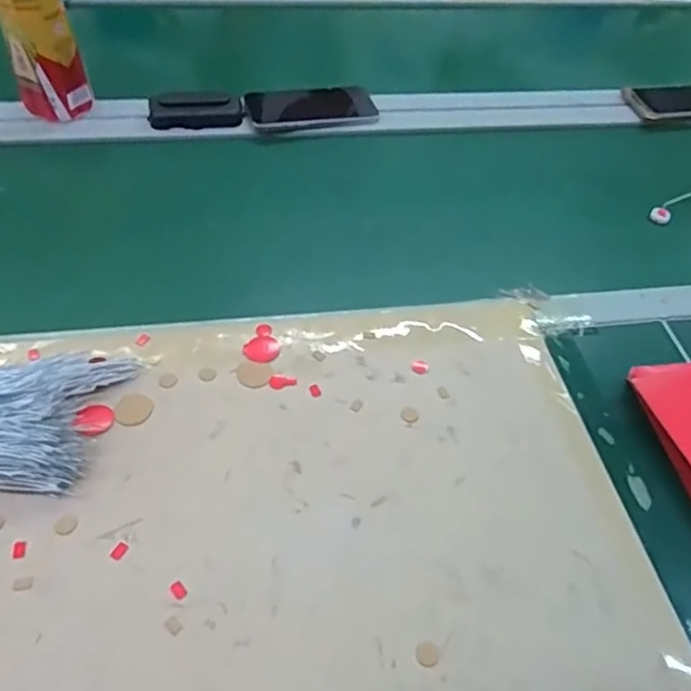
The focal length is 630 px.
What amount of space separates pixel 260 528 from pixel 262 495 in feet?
0.08

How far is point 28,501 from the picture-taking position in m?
0.43

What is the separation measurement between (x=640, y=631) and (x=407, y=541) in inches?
6.24

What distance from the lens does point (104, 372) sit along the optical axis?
1.605ft

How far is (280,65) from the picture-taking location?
3.797 ft

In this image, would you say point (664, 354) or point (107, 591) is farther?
point (664, 354)

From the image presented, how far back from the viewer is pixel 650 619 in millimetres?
400

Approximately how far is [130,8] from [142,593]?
95.9 centimetres

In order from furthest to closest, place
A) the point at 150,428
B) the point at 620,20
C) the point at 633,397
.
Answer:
the point at 620,20, the point at 633,397, the point at 150,428

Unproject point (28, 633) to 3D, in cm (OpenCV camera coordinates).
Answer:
(-18.9, 17.2, 37.6)

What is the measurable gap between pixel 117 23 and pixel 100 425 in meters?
0.82

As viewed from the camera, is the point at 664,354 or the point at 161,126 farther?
the point at 161,126

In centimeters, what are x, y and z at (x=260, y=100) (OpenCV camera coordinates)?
(-10.5, -30.2, 78.4)

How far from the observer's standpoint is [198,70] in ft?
3.72

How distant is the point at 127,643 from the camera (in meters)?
0.38

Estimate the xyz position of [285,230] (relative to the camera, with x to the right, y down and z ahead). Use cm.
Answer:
(-6.7, -12.8, 70.6)

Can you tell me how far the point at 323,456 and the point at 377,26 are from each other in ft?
3.04

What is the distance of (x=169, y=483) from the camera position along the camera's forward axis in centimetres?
44.5

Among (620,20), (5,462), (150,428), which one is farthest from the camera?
(620,20)

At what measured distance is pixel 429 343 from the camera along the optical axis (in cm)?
54.8

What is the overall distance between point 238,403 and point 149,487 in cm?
9.3

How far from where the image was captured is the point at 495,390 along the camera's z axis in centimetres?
51.9

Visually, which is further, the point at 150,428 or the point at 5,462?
the point at 150,428
